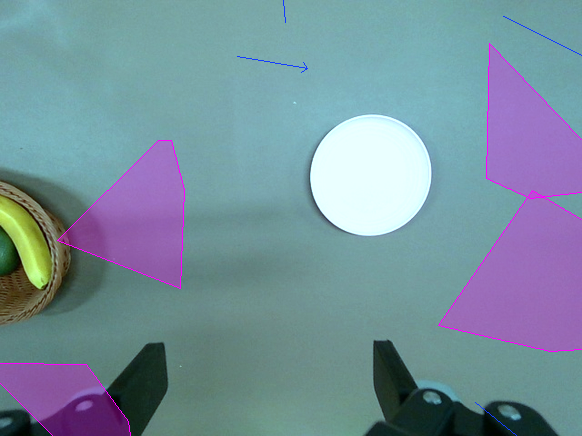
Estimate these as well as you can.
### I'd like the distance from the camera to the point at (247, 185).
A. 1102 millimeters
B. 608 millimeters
B

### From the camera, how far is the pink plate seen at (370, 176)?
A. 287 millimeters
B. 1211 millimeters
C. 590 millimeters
C

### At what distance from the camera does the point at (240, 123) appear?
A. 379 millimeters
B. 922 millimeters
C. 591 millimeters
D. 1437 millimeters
C

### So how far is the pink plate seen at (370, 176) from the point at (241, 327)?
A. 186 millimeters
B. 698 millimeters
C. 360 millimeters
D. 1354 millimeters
C

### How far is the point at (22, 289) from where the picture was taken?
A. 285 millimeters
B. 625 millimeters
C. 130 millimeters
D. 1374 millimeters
B

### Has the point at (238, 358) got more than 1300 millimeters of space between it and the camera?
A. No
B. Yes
A

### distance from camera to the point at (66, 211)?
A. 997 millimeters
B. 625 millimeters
B

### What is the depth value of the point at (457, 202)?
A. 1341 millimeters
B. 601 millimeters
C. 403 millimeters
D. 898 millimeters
B

